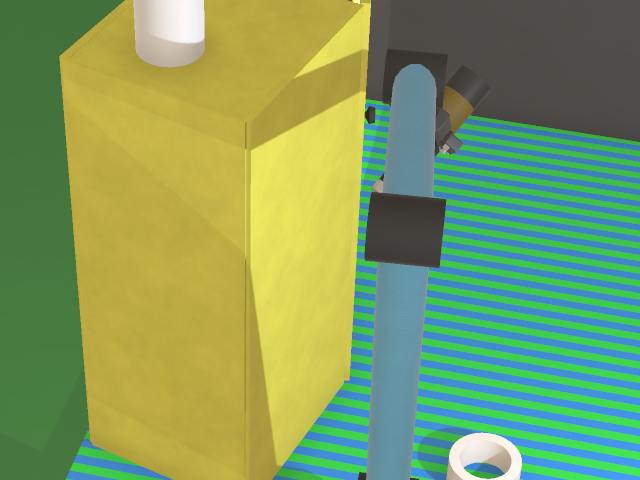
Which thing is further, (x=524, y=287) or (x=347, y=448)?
(x=524, y=287)

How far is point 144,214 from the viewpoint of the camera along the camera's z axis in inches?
88.71

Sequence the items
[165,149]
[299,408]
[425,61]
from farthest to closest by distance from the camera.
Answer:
[299,408], [425,61], [165,149]

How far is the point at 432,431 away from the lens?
8.701ft

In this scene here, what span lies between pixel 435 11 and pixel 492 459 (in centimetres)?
92.7

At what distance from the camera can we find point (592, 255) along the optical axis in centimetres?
297.9

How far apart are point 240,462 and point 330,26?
64.2 cm

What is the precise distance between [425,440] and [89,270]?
602 mm

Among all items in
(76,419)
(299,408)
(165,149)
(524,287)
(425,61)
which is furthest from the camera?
(76,419)

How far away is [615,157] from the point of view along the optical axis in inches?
125.69

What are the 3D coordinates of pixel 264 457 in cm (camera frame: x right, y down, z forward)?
(-8.0, 31.3, 250.6)

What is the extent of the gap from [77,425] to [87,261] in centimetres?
127.2

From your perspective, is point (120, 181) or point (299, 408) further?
point (299, 408)

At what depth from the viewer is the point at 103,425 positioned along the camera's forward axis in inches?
101.08

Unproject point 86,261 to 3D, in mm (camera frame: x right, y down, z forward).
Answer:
(-317, 29, 2366)

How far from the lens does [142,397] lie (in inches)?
97.71

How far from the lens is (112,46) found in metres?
2.19

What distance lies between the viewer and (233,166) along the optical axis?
212.4 cm

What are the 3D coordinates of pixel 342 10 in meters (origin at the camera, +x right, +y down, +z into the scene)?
(0.029, -0.298, 2.265)

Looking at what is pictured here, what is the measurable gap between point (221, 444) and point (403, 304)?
57.8 cm

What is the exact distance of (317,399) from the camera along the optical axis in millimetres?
2635

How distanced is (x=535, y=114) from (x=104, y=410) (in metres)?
1.11
